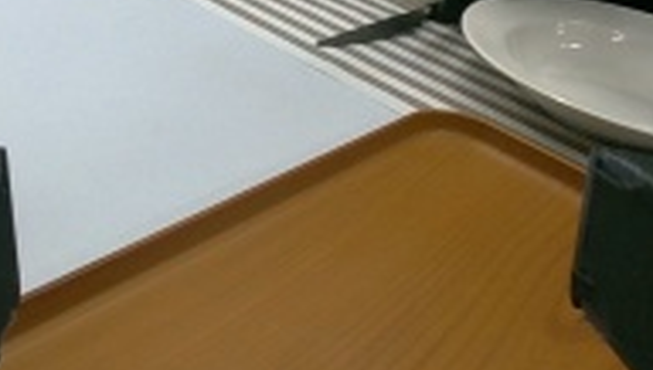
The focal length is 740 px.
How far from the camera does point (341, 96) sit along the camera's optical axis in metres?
0.434

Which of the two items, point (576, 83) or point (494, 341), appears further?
point (576, 83)

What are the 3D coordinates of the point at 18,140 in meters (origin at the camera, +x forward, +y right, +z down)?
(0.328, -0.143, -0.020)

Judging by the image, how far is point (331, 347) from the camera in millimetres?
262

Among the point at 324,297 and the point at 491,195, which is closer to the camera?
the point at 324,297

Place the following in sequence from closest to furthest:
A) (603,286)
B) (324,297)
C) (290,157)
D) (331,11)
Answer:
(603,286) → (324,297) → (290,157) → (331,11)

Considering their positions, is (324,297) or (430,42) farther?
(430,42)

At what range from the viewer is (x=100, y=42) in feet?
1.405

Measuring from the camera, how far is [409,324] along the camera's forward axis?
0.927ft

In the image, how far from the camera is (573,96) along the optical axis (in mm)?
475

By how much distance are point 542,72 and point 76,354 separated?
1.204ft

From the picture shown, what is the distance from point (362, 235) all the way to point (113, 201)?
0.349ft

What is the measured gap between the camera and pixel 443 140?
1.325ft

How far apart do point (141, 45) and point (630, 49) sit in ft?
1.087

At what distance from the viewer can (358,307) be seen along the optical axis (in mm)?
283

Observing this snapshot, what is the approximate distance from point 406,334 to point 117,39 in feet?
0.868

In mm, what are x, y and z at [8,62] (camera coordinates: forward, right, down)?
(385, -174, -67)

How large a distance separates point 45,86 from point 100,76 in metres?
0.032

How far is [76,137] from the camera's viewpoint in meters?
0.340

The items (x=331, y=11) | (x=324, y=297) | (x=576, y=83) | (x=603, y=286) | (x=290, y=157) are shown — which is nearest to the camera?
(x=603, y=286)

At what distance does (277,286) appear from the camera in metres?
0.282

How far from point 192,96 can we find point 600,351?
23.1cm

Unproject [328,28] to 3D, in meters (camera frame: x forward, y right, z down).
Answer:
(0.516, 0.000, -0.110)
